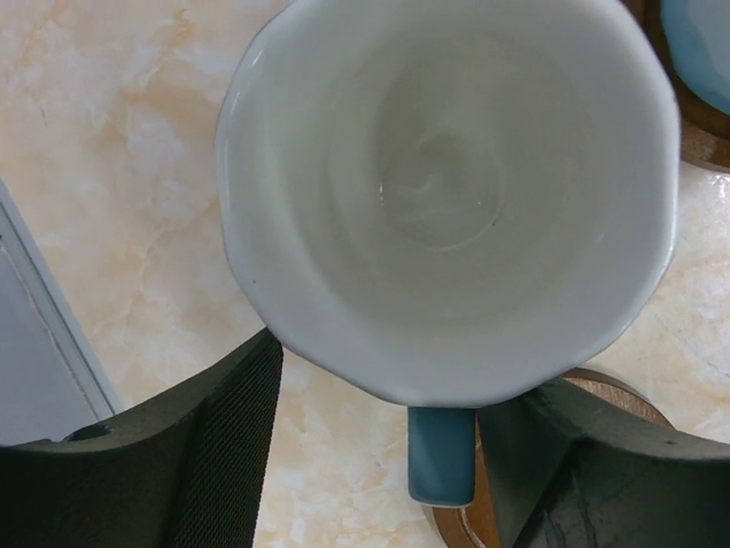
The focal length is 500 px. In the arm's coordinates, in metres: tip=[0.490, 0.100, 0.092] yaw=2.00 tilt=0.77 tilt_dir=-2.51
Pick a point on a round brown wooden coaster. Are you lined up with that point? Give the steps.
Round brown wooden coaster: pixel (466, 525)
Where the gripper would land, going straight down: (404, 302)
Error right in the picture ≈ 0.030 m
Error up in the picture ≈ -0.100 m
Picture right, in the arm's axes = (cos(yaw), sin(yaw)) = (cos(2.00), sin(2.00)) = (-0.416, 0.909)
Picture up, in the arm's axes = (-sin(yaw), cos(yaw)) = (-0.909, -0.416)
Move = error right × picture right + error up × picture up = 0.030 × (-0.416, 0.909) + (-0.100) × (-0.909, -0.416) = (0.078, 0.069) m
New position = tip + move = (0.490, 0.100) + (0.078, 0.069) = (0.568, 0.169) m
Distance to move = √(0.078² + 0.069²) = 0.104 m
Lined up (within 0.02 m)? 0.104 ≥ 0.02, so no
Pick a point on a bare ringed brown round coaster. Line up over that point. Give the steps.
Bare ringed brown round coaster: pixel (720, 148)
Where the gripper would land, going straight down: (404, 302)
Error right in the picture ≈ 0.116 m
Error up in the picture ≈ 0.062 m
Picture right, in the arm's axes = (cos(yaw), sin(yaw)) = (cos(2.00), sin(2.00)) = (-0.416, 0.909)
Picture up, in the arm's axes = (-sin(yaw), cos(yaw)) = (-0.909, -0.416)
Move = error right × picture right + error up × picture up = 0.116 × (-0.416, 0.909) + 0.062 × (-0.909, -0.416) = (-0.105, 0.080) m
New position = tip + move = (0.490, 0.100) + (-0.105, 0.080) = (0.385, 0.180) m
Distance to move = √((-0.105)² + 0.080²) = 0.132 m
Already lined up (within 0.02 m)? 0.132 ≥ 0.02, so no
